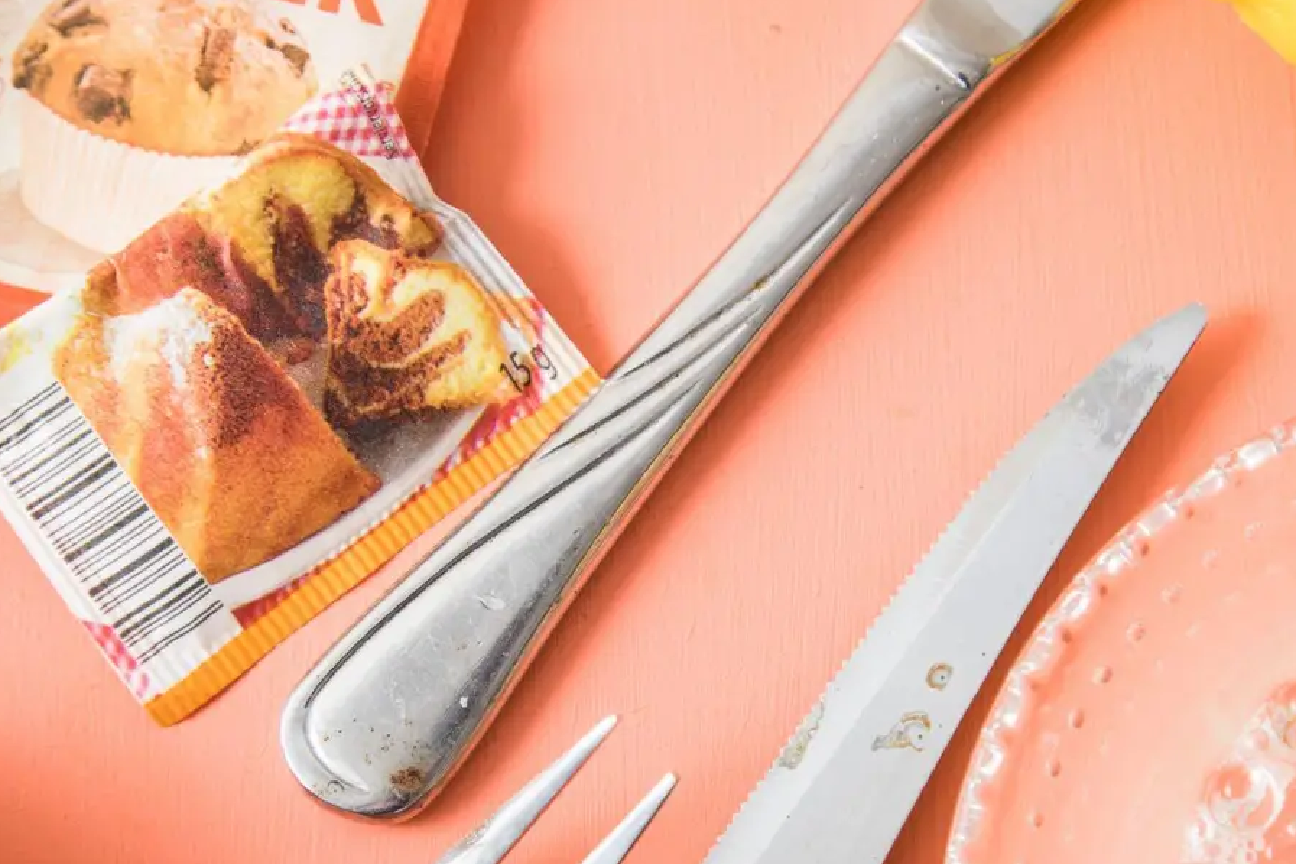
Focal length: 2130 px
Distance between the serrated blade at pixel (x=858, y=759) and the baking powder packet at pixel (x=257, y=398) please
Options: 77 millimeters | 19 millimeters | 157 millimeters | 38 millimeters
77 millimeters
Let me know the depth of the baking powder packet at pixel (x=257, y=398).
Options: 59 millimeters | 30 millimeters | 118 millimeters | 234 millimeters
234 millimeters
Could you estimate how far the knife handle at pixel (x=606, y=452) is from the camera?
Options: 1944 millimeters | 473 millimeters | 233 millimeters | 959 millimeters
233 millimeters
Range to the serrated blade at pixel (x=858, y=759)?
Options: 222 millimeters | 127 millimeters
222 millimeters
What's the depth to the surface at (x=372, y=383)?
Options: 98 millimeters | 153 millimeters | 237 millimeters | 63 millimeters
237 millimeters
How far into the scene is the surface at (x=934, y=682), counting from the camera?
Options: 146 millimeters | 222 millimeters
222 millimeters
How far away from the viewer does the surface at (x=731, y=347) sit?
Options: 234 millimeters | 445 millimeters
234 millimeters
